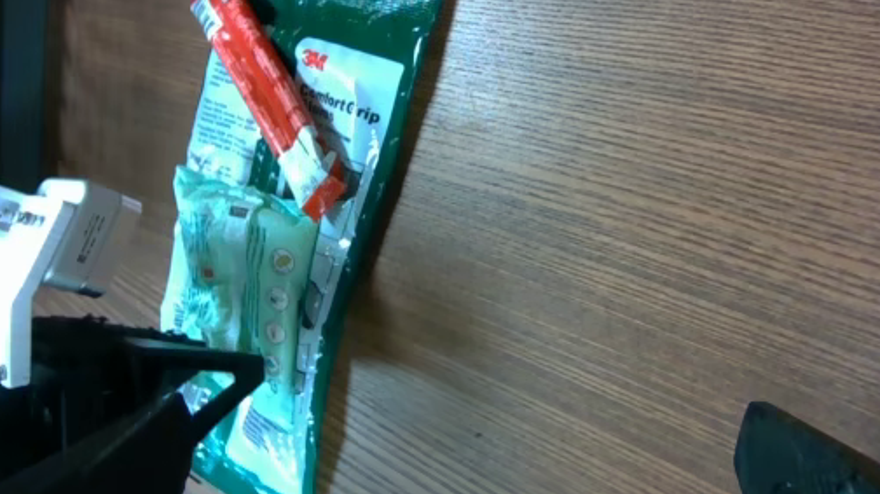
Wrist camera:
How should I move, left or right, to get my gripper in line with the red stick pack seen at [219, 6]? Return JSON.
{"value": "left"}
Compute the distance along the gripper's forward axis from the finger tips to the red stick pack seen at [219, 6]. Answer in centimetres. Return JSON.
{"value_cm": 23.3}
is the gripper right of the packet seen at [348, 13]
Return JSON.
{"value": true}
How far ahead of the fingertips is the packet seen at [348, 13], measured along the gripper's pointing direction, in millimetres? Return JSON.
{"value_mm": 209}
